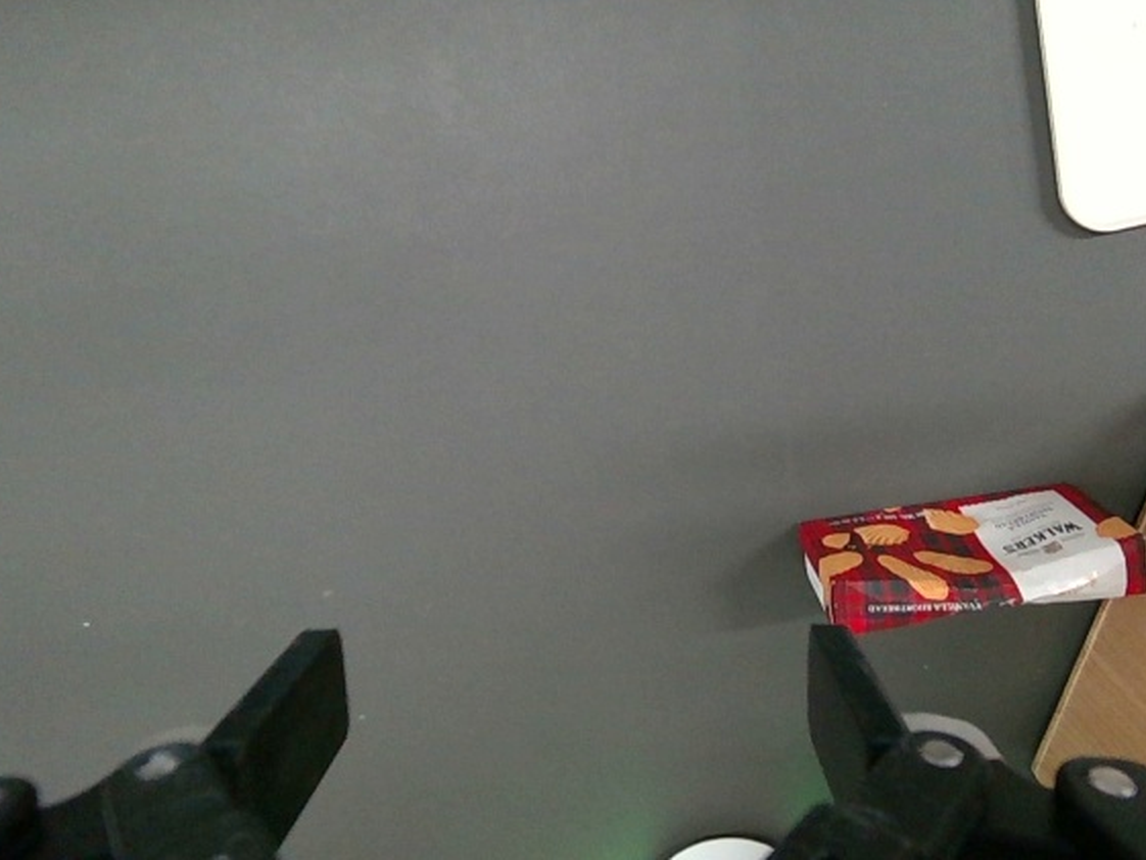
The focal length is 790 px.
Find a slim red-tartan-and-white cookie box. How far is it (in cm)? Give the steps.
Location: (901, 564)
Edges: (809, 578), (1139, 533)
Span in the image = sqrt((1139 - 809)**2 + (578 - 533)**2) = 333 px
Real span ~ 21.6 cm
Depth = focal length * real span / span in the image = 790 * 21.6 / 333 = 51.2 cm
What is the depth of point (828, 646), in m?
0.14
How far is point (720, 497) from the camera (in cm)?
61.3
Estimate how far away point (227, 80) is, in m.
0.56
